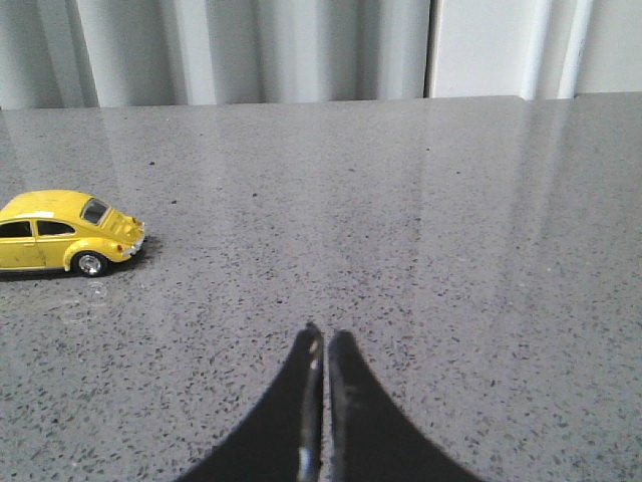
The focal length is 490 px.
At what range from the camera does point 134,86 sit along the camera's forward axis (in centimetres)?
62.4

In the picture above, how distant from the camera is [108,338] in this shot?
0.774ft

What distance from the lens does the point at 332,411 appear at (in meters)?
0.092

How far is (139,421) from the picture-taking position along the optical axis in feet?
0.632

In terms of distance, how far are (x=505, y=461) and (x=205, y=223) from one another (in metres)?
0.237

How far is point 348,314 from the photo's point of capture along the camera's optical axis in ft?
0.813

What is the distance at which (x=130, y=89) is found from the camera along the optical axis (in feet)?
2.047

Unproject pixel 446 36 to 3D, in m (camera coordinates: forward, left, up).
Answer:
(0.603, -0.148, 0.236)

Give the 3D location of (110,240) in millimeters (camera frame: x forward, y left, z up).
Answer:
(282, 122, -6)

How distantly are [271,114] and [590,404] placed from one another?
0.470 m

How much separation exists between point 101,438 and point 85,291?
4.21 inches

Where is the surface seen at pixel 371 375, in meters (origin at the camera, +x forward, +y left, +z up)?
(0.092, -0.009, -0.027)

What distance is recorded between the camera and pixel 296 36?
611 mm

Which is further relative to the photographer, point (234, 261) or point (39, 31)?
point (39, 31)

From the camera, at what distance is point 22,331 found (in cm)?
24.2

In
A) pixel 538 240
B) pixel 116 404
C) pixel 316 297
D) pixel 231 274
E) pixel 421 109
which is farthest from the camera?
pixel 421 109

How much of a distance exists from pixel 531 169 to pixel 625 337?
0.710 ft

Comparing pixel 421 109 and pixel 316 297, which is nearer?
pixel 316 297

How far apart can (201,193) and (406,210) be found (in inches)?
6.29

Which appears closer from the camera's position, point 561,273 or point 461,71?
point 561,273

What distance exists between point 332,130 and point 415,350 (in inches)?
13.58

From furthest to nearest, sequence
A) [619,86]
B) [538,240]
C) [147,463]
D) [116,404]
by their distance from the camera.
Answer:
[619,86] → [538,240] → [116,404] → [147,463]

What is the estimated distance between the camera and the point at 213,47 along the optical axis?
0.595 meters
